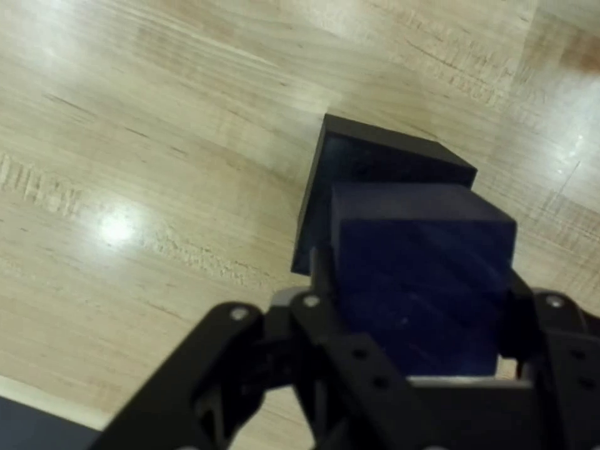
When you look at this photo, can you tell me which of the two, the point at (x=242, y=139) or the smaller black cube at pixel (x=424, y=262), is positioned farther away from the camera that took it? The point at (x=242, y=139).
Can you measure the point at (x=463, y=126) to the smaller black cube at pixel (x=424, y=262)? Around 0.143 m.
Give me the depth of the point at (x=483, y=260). Depth: 0.132 m.
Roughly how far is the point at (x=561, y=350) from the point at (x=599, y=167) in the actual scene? Close to 0.203 m.
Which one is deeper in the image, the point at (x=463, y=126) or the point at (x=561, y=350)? The farther one is the point at (x=463, y=126).
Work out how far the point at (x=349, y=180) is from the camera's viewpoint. Estimated at 0.192 m.
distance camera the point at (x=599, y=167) 0.250 m from the camera.
